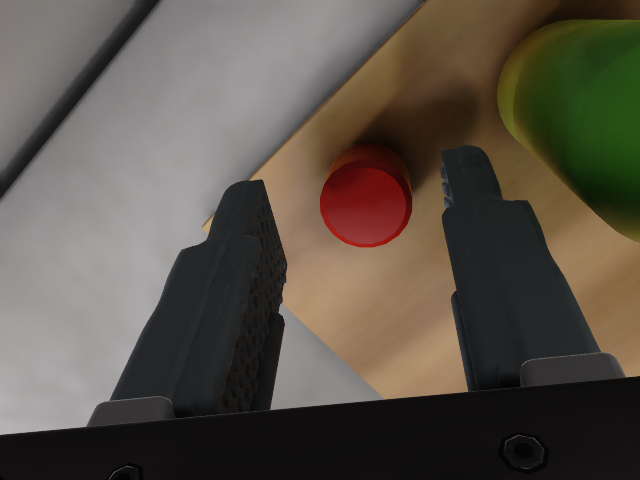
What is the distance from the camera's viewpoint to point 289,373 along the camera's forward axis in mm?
239

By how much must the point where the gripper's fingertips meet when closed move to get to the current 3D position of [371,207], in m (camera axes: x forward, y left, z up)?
(0.021, -0.005, 0.002)

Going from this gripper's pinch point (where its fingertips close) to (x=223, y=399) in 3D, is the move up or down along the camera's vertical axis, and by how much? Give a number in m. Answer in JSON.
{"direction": "down", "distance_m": 0.035}

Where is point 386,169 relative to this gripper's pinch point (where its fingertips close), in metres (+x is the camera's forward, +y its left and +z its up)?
(0.017, -0.009, 0.013)

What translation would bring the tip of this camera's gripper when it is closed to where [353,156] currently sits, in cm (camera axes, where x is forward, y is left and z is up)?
(2.4, 0.0, 1.8)

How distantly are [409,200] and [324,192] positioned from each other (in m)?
0.025

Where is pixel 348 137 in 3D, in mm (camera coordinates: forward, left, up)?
(193, -9, 34)

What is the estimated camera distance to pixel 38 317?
242 millimetres

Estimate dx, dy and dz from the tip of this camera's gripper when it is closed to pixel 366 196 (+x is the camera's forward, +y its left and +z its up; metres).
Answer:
(0.020, -0.004, 0.005)

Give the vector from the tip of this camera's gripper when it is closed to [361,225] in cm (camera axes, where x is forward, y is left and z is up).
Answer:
(2.3, -0.2, -0.3)

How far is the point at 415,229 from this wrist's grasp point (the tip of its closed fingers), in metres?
0.054

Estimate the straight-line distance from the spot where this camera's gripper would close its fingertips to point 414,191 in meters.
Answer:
0.050

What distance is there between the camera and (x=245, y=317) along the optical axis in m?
0.118

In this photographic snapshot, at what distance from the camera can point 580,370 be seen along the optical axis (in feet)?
0.246

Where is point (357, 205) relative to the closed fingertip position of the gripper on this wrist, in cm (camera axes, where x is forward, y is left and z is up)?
(2.1, -0.1, 0.3)

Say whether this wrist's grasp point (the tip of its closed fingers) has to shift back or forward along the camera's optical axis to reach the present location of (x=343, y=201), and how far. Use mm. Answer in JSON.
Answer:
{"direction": "forward", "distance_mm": 21}

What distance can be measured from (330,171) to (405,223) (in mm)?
29

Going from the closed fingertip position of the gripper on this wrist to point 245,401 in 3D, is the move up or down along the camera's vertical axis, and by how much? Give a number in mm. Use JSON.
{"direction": "down", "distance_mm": 38}

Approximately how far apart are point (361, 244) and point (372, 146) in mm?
33

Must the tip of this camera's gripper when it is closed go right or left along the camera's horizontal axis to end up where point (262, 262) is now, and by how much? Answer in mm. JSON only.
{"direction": "left", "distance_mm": 24}
